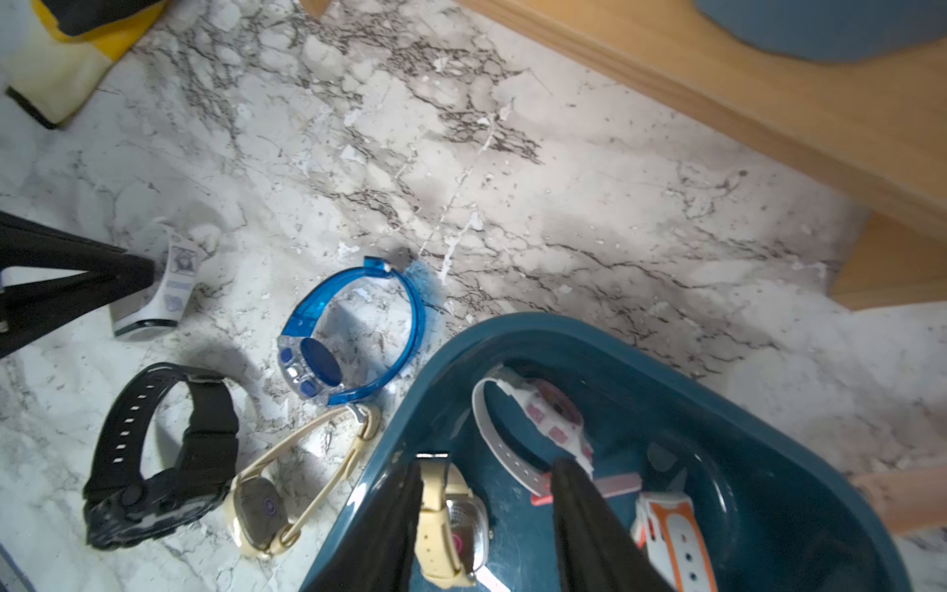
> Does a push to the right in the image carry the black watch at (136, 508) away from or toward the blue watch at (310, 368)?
Toward.
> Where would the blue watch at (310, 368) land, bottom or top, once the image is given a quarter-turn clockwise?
Top.
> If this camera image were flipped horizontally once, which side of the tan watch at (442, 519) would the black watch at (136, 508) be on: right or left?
Right.
